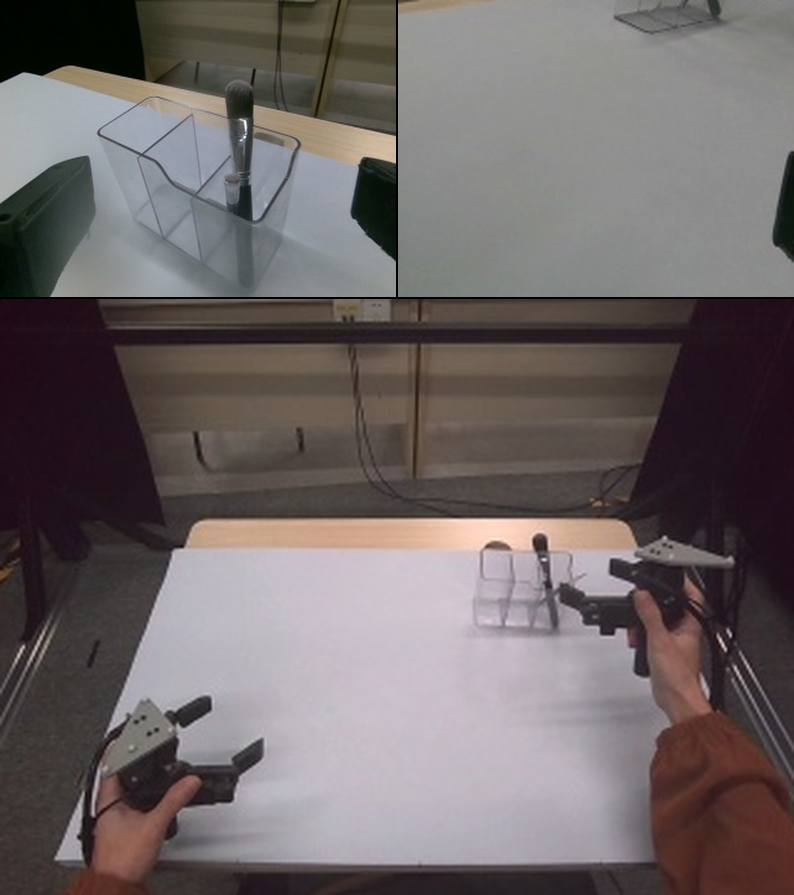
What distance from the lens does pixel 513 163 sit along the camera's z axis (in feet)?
0.789

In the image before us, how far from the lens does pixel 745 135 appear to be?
0.306 m

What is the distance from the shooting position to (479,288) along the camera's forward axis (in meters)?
0.172

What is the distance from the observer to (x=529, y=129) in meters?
0.271

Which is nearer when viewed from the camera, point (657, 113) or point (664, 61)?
point (657, 113)

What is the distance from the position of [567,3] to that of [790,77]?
0.250 m

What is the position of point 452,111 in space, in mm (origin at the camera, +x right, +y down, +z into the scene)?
(-98, -25, 273)

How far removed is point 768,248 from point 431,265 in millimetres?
164

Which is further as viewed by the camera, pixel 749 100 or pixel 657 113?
pixel 749 100

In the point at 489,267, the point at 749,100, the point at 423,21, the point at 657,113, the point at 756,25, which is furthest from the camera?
the point at 756,25

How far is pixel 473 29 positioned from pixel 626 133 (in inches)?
7.85

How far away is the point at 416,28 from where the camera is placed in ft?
1.221

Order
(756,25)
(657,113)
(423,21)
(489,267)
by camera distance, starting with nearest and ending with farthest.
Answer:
(489,267) → (657,113) → (423,21) → (756,25)

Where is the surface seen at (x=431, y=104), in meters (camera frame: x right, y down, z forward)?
(-0.114, -0.031, 0.276)

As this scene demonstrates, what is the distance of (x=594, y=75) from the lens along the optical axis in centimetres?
34.7

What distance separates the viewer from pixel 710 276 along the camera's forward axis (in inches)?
7.85

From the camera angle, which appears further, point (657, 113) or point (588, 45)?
point (588, 45)

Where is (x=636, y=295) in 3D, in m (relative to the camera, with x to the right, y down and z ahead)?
(0.017, 0.064, 0.184)

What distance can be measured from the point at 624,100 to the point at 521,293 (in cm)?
18.5

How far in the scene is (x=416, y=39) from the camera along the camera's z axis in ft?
1.160

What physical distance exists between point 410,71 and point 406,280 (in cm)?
19.1

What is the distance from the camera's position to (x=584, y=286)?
183 millimetres

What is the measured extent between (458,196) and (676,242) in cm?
11.4
